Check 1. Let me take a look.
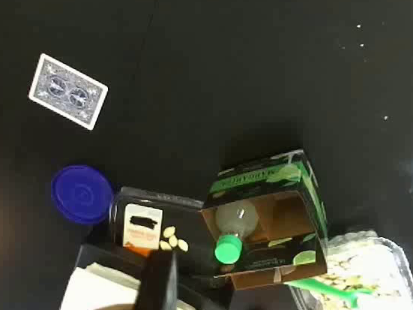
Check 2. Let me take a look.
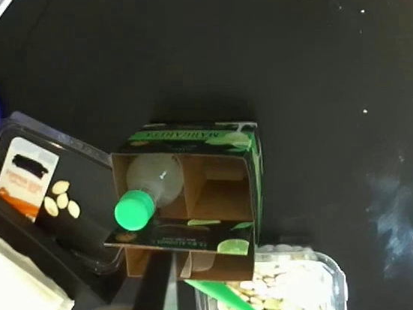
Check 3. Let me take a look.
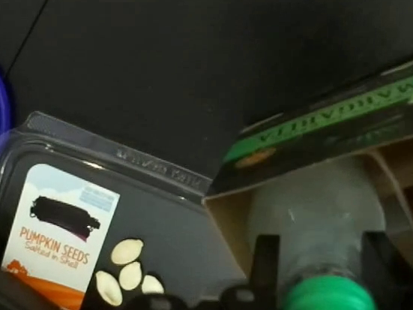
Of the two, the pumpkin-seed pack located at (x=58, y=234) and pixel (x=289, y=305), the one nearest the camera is pixel (x=289, y=305).
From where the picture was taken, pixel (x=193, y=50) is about 28.3 centimetres away.
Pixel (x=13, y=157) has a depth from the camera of 30.9 centimetres.
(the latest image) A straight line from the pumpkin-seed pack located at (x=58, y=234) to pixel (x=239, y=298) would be 21.5 centimetres long.
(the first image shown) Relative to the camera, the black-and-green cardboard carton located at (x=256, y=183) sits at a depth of 61.8 centimetres.
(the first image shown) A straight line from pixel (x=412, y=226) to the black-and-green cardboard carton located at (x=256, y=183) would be 22.1 centimetres long.
